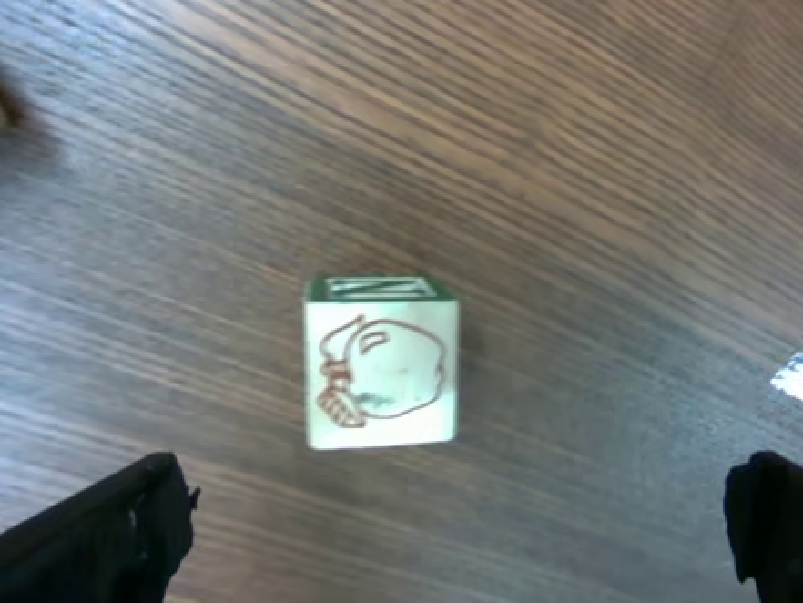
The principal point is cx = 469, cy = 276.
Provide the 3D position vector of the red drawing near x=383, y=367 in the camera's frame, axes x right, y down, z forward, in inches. (-0.7, 0.7, 4.6)
